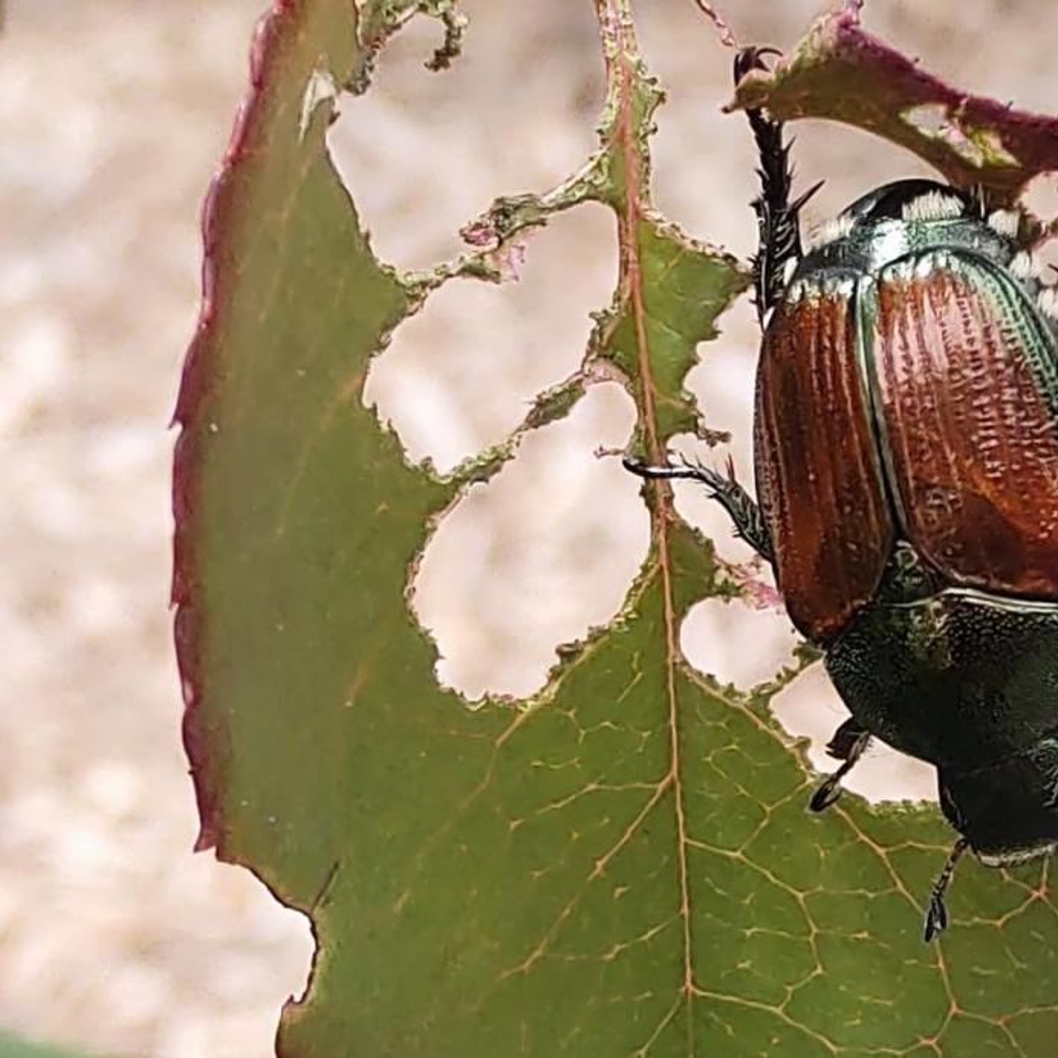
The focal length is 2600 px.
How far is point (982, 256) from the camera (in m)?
0.041
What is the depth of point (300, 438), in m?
0.035
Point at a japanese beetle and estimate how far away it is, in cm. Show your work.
Pixel: (951, 490)
Endpoints: (756, 49), (1025, 856)
Size in pixels = √((1025 − 756)² + (856 − 49)²) = 851 px
Physical size ≈ 1.4 cm
Distance = focal length × physical size ÷ size in pixels = 2600 × 1.4 ÷ 851 = 4.3 cm
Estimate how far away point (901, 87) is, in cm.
3.7
